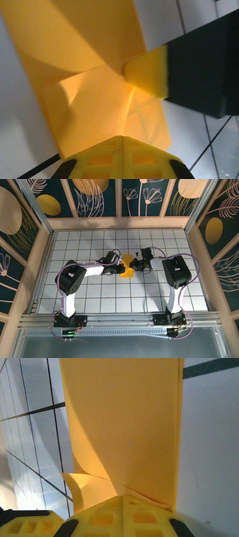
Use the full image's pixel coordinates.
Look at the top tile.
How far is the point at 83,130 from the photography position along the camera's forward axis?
0.099 m

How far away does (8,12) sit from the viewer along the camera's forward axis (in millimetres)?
77

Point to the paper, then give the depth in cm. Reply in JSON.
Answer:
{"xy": [93, 108], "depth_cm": 10.3}

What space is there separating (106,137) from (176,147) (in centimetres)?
8.8

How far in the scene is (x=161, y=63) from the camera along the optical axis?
0.289ft

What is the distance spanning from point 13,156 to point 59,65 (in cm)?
5.6

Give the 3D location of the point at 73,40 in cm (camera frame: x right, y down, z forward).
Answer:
(-3.0, -3.3, 9.7)

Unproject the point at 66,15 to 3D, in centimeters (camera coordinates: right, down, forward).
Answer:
(-3.4, -4.9, 9.5)

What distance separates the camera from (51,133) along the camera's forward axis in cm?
8.8

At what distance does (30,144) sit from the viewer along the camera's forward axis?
0.267 ft

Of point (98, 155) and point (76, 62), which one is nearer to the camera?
point (98, 155)

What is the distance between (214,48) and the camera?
76 mm

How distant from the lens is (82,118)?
0.099 m

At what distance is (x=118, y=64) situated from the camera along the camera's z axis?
116 mm

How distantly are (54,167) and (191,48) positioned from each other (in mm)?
105

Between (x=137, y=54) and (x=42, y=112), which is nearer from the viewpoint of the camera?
(x=42, y=112)
